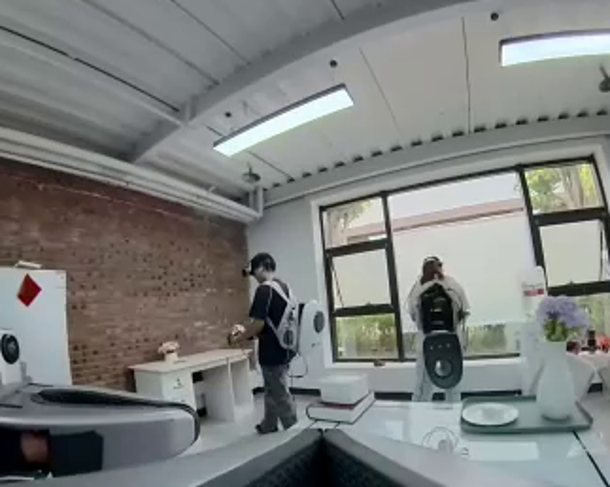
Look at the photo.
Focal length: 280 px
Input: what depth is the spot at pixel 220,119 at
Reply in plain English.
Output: The depth of the spot at pixel 220,119 is 268.8 centimeters.
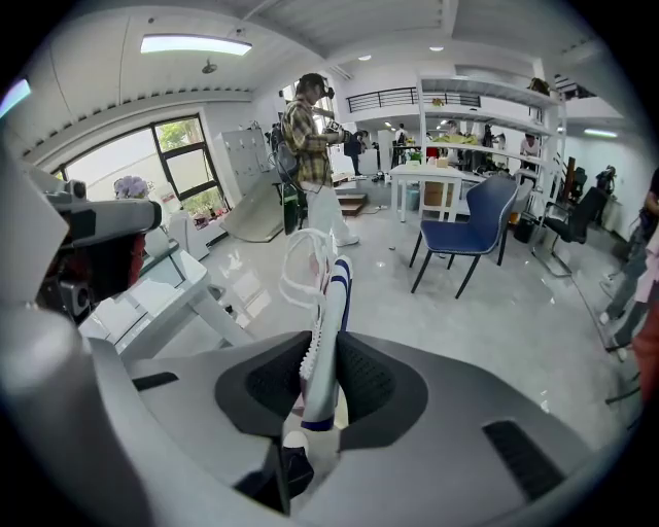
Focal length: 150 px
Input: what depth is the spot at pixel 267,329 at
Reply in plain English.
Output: The depth of the spot at pixel 267,329 is 104.5 centimeters.
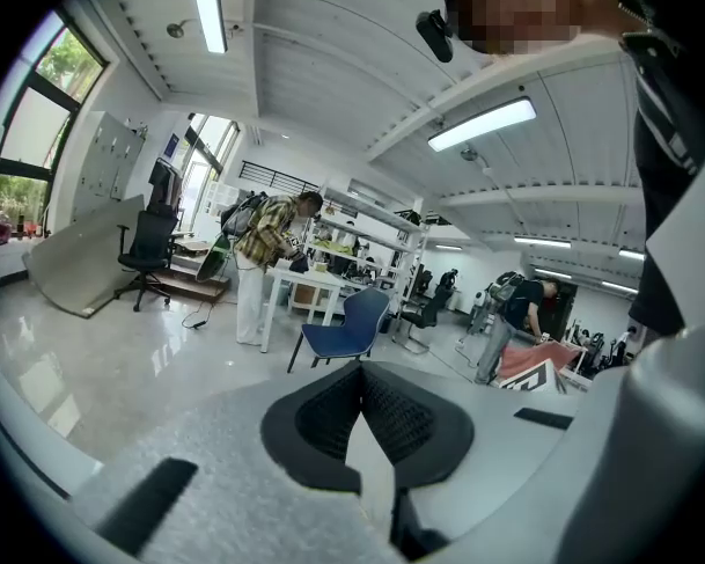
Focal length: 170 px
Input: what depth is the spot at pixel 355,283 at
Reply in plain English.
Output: The depth of the spot at pixel 355,283 is 271.9 centimeters.
